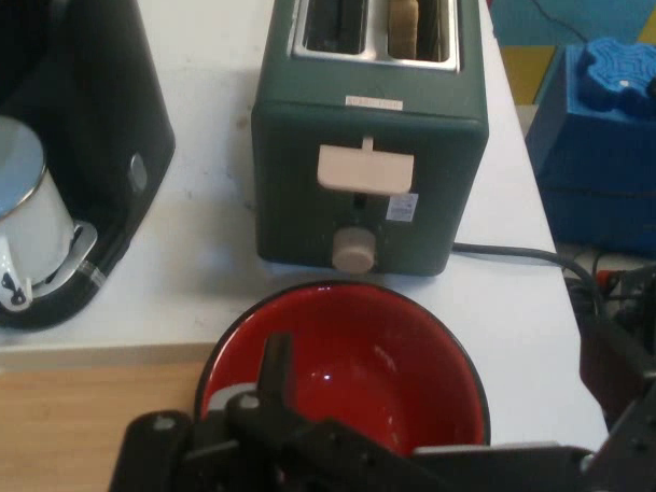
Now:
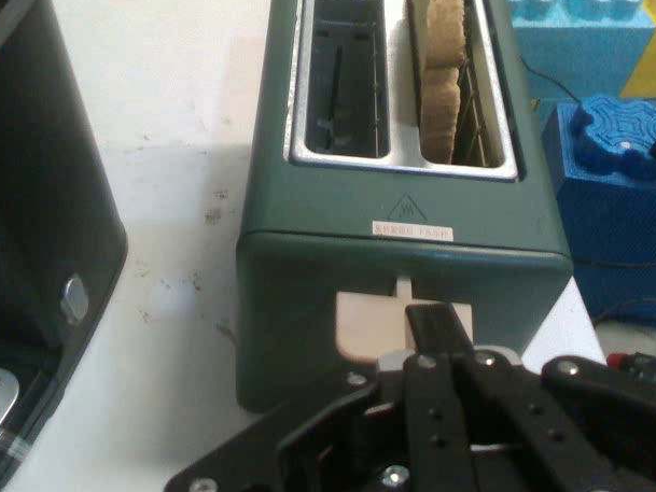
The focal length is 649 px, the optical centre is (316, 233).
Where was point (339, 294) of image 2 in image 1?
[321, 146]
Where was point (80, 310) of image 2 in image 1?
[141, 182]
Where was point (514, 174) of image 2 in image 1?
[455, 66]
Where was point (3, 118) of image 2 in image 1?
[91, 24]
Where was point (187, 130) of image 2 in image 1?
[223, 55]
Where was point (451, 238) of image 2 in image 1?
[401, 108]
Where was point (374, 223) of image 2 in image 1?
[347, 97]
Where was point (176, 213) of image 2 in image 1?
[213, 120]
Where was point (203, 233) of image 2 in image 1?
[234, 135]
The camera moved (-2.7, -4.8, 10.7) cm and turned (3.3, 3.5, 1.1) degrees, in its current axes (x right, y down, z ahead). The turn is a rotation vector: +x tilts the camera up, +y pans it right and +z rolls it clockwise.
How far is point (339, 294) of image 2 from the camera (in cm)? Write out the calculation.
Match in image 1: (321, 146)
Lens distortion: small
With the camera's turn undone = (321, 146) rotated by (-3.3, -3.5, -1.1) degrees = (280, 184)
Disparity in y = 184 - 294 = -110 px
Pixels from centre = 184 - 233 = -49 px
Depth = (focal length * move down - pixels from centre * move ahead) / disparity = (649 * (-4.8) - (-49) * 10.7) / (-110) = (-3115.2 - (-524.3)) / (-110) = -2590.9 / (-110) = 23.6 cm
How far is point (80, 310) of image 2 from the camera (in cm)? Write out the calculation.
Match in image 1: (141, 182)
Lens distortion: small
With the camera's turn undone = (141, 182) rotated by (-3.3, -3.5, -1.1) degrees = (98, 223)
Disparity in y = 223 - 310 = -87 px
Pixels from centre = 223 - 233 = -10 px
Depth = (focal length * move down - pixels from centre * move ahead) / disparity = (649 * (-4.8) - (-10) * 10.7) / (-87) = (-3115.2 - (-107)) / (-87) = -3008.2 / (-87) = 34.6 cm
